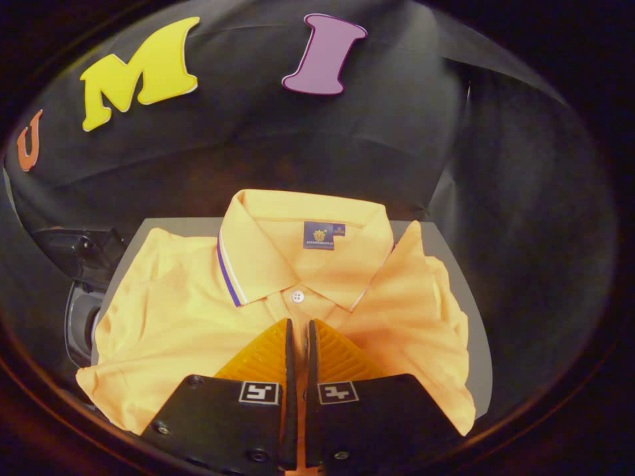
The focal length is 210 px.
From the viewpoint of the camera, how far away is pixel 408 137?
1.413ft

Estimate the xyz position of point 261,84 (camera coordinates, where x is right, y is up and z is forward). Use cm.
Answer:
(-11.3, 38.3, 33.0)

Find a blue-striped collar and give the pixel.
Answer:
(256, 261)

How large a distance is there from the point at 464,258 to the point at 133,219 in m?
1.022

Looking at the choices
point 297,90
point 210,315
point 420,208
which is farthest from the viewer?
point 420,208

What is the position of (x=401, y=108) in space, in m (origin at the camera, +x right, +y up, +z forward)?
(0.202, 0.347, 0.379)

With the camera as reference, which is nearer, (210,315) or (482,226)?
(210,315)

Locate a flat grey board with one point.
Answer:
(456, 264)

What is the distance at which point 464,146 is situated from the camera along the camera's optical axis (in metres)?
0.362

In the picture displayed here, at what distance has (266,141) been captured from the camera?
46.7 cm

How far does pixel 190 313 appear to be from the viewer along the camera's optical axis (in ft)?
0.432

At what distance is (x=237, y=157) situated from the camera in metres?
0.483

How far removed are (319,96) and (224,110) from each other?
0.717ft

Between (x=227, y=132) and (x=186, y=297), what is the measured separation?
1.495 ft

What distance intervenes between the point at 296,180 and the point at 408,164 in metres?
0.313

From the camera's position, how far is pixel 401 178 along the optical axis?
0.520 m

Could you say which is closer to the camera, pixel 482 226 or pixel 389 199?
pixel 482 226

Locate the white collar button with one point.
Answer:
(297, 296)

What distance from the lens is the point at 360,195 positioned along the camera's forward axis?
59.5 centimetres

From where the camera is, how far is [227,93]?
12.81 inches
